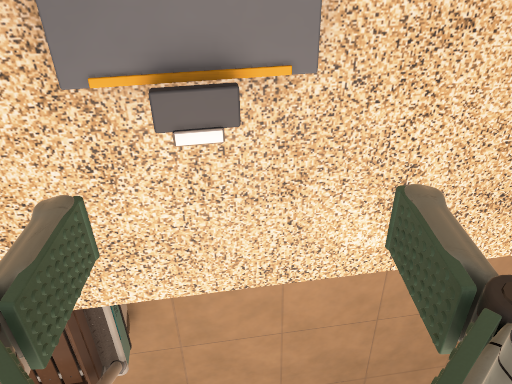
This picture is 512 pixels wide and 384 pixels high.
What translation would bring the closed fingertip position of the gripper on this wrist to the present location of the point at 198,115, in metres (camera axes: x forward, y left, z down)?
(0.149, 0.035, -0.061)

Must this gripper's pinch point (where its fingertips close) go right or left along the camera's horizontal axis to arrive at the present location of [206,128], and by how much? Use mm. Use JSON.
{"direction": "left", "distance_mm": 30}

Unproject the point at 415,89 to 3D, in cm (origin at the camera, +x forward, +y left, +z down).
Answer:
(38.0, -14.5, -9.3)

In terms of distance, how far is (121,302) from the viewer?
1.532 ft

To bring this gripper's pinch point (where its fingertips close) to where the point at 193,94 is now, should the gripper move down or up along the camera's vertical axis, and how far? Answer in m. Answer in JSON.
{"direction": "up", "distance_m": 0.074}

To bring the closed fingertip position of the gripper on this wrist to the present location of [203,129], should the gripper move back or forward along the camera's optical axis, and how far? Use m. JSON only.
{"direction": "forward", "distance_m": 0.153}

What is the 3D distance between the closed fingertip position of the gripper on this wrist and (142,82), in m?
0.186

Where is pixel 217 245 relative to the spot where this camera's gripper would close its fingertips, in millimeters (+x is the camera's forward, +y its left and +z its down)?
(308, 36, 48)

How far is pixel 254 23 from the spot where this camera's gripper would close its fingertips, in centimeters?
18.7

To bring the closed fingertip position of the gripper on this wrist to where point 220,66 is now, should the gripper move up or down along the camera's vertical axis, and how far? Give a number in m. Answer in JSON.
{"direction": "up", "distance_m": 0.096}

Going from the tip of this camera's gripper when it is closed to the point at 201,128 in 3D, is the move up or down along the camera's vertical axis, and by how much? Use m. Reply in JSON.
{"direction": "up", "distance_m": 0.053}

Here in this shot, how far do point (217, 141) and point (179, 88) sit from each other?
4.4 centimetres

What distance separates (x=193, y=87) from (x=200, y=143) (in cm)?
3.9

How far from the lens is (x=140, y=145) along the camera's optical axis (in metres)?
0.369

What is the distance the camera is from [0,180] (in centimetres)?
36.7

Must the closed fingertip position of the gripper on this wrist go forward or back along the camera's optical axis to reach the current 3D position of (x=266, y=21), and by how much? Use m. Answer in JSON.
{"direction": "forward", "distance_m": 0.142}

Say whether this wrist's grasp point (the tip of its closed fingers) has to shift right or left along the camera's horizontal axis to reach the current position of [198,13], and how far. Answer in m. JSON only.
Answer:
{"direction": "left", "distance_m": 0.032}

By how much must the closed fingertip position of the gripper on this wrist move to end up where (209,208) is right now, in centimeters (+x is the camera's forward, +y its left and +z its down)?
(28.1, 4.2, 0.7)

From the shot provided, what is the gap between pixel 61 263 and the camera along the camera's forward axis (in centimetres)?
11.3

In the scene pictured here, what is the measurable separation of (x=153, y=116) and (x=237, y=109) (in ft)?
0.186
